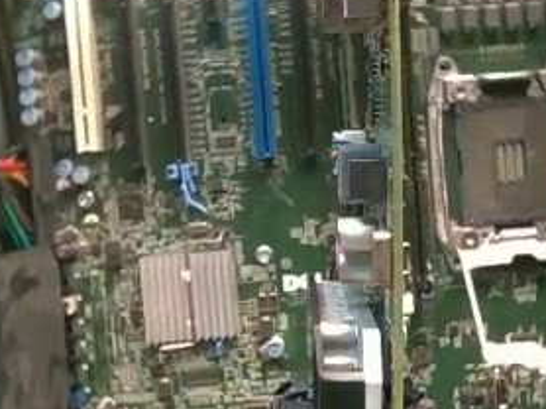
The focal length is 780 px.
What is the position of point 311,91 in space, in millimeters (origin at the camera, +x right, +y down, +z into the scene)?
(18, -54, 366)

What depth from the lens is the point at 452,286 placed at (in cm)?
36.9

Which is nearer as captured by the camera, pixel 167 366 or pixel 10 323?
pixel 10 323

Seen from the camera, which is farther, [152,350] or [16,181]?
[152,350]

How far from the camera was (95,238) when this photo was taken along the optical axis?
0.374m

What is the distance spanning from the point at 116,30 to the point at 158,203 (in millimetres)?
84

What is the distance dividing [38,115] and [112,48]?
0.153ft

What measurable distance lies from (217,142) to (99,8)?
0.275 ft

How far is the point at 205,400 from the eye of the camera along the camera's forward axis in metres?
0.377

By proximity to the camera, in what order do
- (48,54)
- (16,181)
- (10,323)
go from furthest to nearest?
(48,54)
(16,181)
(10,323)

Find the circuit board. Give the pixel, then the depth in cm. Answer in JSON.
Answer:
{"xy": [199, 158], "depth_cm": 37.1}

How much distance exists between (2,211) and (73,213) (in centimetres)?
4.6

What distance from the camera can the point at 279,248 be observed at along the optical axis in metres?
0.372

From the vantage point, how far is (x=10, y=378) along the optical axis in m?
0.290

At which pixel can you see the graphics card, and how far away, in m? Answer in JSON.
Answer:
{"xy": [356, 394], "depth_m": 0.123}

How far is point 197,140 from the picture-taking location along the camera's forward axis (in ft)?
1.215

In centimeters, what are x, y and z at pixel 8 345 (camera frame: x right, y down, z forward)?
(-9.7, 5.2, 29.1)

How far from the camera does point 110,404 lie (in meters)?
0.377

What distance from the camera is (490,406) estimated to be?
36.8 centimetres

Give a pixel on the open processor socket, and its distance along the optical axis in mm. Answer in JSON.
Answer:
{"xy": [513, 158], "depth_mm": 365}
